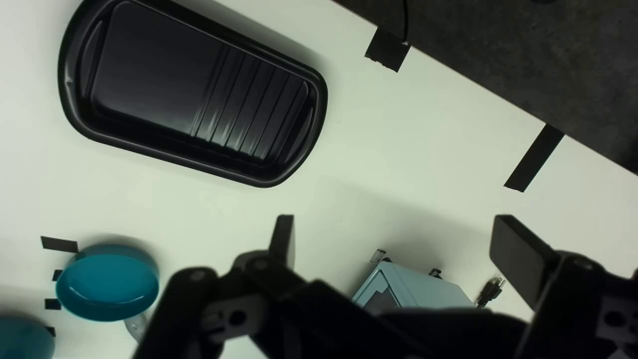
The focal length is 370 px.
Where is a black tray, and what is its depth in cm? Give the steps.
Pixel: (199, 89)
Opposite edges: (170, 162), (210, 20)
Size in pixels = √((210 - 170)² + (162 - 20)²) = 148 px
Real size ≈ 15.2 cm
Distance = focal length × real size / size in pixels = 370 × 15.2 / 148 = 38.0 cm
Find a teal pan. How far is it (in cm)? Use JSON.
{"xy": [106, 286], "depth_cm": 47.8}
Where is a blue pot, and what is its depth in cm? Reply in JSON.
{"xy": [23, 339], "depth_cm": 44.9}
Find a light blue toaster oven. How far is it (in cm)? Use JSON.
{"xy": [424, 286], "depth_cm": 58.0}
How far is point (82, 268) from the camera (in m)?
0.455
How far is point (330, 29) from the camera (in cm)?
40.1
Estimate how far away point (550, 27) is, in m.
1.383
